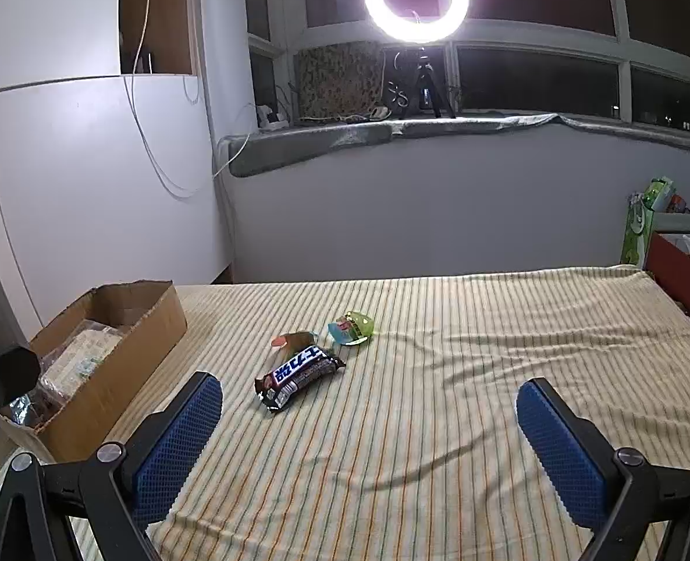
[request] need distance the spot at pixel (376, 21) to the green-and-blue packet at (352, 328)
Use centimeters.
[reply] 76.9 cm
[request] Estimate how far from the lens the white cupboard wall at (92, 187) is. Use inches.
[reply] 18.5 in
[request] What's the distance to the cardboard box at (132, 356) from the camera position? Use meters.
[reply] 0.305 m
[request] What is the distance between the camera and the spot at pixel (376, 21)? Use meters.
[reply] 0.710 m
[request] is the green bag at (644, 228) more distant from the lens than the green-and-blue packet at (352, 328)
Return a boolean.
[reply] true
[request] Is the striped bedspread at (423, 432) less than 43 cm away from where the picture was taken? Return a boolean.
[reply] true
